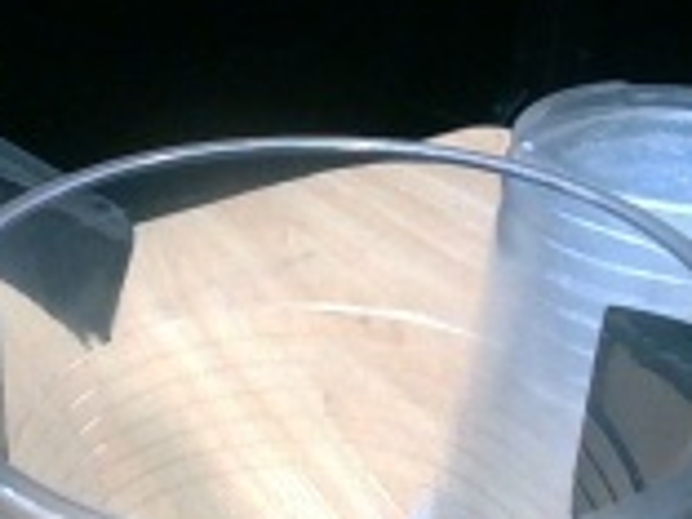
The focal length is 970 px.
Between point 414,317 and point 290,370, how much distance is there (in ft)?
0.046

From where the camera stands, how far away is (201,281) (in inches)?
3.90

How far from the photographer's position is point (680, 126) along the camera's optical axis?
160 millimetres

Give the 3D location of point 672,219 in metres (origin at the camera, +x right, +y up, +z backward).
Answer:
(0.042, 0.005, -0.136)

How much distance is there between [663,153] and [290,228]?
0.244 ft

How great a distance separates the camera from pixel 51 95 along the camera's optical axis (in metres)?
1.051

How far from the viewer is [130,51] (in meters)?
1.095

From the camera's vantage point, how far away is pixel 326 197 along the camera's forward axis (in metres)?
0.100

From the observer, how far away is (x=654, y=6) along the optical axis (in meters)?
1.470

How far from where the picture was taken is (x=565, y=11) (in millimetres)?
1467

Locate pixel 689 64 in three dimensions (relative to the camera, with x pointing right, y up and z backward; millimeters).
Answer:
(477, 272, -1476)

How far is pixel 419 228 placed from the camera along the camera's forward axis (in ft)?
0.331

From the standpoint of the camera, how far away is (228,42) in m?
1.176

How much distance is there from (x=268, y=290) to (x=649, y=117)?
0.286 ft

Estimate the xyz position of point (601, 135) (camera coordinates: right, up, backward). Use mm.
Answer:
(38, 19, -158)

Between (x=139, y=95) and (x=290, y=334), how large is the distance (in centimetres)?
106.6
